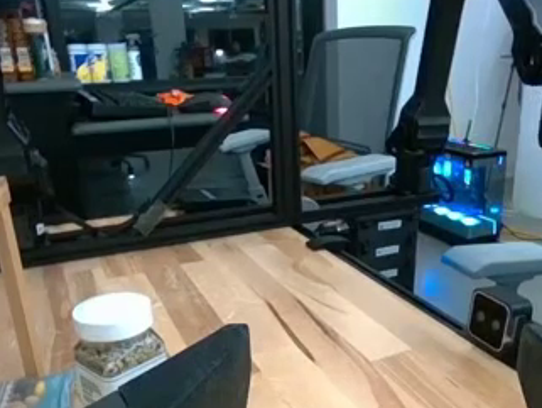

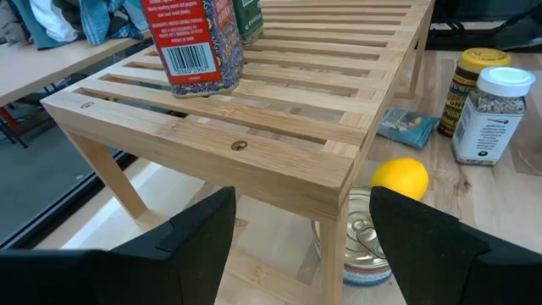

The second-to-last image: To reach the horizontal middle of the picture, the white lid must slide right.
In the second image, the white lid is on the right.
